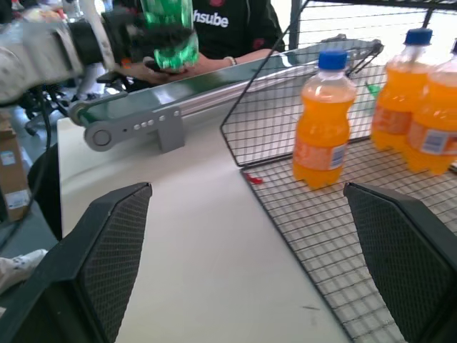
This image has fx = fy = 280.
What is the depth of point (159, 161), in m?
0.429
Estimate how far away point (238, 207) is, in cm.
33.8
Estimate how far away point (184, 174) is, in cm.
39.7
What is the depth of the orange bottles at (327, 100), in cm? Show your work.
Physical size ~ 15.7 cm
Endpoints: (312, 188), (336, 50)
Size in the image = sqrt((336 - 312)**2 + (188 - 50)**2) = 140 px
Depth = focal length * physical size / size in the image = 280 * 15.7 / 140 = 31.4 cm
